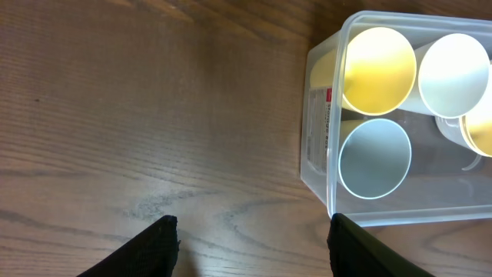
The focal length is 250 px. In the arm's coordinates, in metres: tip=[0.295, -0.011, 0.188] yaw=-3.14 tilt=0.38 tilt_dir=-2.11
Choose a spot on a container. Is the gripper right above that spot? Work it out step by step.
Container: pixel (443, 193)
Where the gripper would land: (212, 146)
Offset right in the image ≈ 0.337 m
Offset up in the image ≈ -0.079 m
Image right, in the arm's axes = (cos(yaw), sin(yaw)) = (cos(-3.14), sin(-3.14)) = (-1.000, -0.002)
Image up, in the arm's axes = (-sin(yaw), cos(yaw)) = (0.002, -1.000)
Move = offset right * image right + offset up * image up = 0.337 * (-1.000, -0.002) + (-0.079) * (0.002, -1.000) = (-0.337, 0.078) m
Goal = tip + move = (0.295, -0.011) + (-0.337, 0.078) = (-0.042, 0.067) m
Length of the move = sqrt((-0.337)^2 + 0.078^2) = 0.346 m
Lined up (within 0.02 m)? 0.346 >= 0.02, so no
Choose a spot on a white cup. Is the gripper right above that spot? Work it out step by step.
White cup: pixel (450, 85)
Where the gripper would land: (212, 146)
Offset right in the image ≈ 0.227 m
Offset up in the image ≈ 0.070 m
Image right, in the arm's axes = (cos(yaw), sin(yaw)) = (cos(-3.14), sin(-3.14)) = (-1.000, -0.002)
Image up, in the arm's axes = (-sin(yaw), cos(yaw)) = (0.002, -1.000)
Move = offset right * image right + offset up * image up = 0.227 * (-1.000, -0.002) + 0.070 * (0.002, -1.000) = (-0.227, -0.070) m
Goal = tip + move = (0.295, -0.011) + (-0.227, -0.070) = (0.068, -0.081) m
Length of the move = sqrt((-0.227)^2 + (-0.070)^2) = 0.238 m
Lined up (within 0.02 m)? 0.238 >= 0.02, so no
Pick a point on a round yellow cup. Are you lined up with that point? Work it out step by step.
Round yellow cup: pixel (380, 64)
Where the gripper would land: (212, 146)
Offset right in the image ≈ 0.166 m
Offset up in the image ≈ 0.090 m
Image right, in the arm's axes = (cos(yaw), sin(yaw)) = (cos(-3.14), sin(-3.14)) = (-1.000, -0.002)
Image up, in the arm's axes = (-sin(yaw), cos(yaw)) = (0.002, -1.000)
Move = offset right * image right + offset up * image up = 0.166 * (-1.000, -0.002) + 0.090 * (0.002, -1.000) = (-0.166, -0.090) m
Goal = tip + move = (0.295, -0.011) + (-0.166, -0.090) = (0.129, -0.101) m
Length of the move = sqrt((-0.166)^2 + (-0.090)^2) = 0.189 m
Lined up (within 0.02 m)? 0.189 >= 0.02, so no
